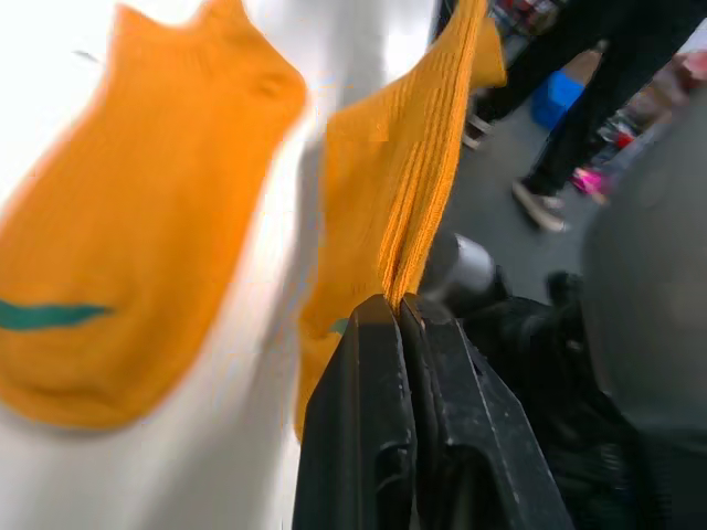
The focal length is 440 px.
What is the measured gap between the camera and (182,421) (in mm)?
135

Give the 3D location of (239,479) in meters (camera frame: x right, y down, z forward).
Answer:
(-0.036, 0.067, 0.135)

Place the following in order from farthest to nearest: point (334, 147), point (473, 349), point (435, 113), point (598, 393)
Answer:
point (598, 393), point (334, 147), point (435, 113), point (473, 349)

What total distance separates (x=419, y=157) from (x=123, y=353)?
0.340ft

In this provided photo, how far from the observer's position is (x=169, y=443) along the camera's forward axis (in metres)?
0.131

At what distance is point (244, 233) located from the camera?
0.178 meters

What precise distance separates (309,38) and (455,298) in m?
0.214

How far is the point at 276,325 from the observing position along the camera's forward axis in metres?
0.165

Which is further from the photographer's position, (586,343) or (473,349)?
(586,343)

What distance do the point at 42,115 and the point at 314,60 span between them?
0.481ft

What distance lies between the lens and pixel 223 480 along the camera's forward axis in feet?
0.435

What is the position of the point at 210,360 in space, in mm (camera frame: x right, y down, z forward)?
(-49, 33, 148)

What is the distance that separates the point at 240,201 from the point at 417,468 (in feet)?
0.472

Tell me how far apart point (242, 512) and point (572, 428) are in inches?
8.05

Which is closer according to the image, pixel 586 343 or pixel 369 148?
pixel 369 148

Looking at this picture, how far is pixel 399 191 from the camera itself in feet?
0.359

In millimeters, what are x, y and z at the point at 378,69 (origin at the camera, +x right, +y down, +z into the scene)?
(16, -127, 282)

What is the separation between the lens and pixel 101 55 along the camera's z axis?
19.4cm

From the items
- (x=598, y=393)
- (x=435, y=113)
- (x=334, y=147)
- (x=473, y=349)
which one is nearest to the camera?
(x=473, y=349)

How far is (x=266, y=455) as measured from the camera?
0.141 m

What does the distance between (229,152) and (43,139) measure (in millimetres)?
68

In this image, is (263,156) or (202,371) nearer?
(202,371)

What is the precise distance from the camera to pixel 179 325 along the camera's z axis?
0.145 metres
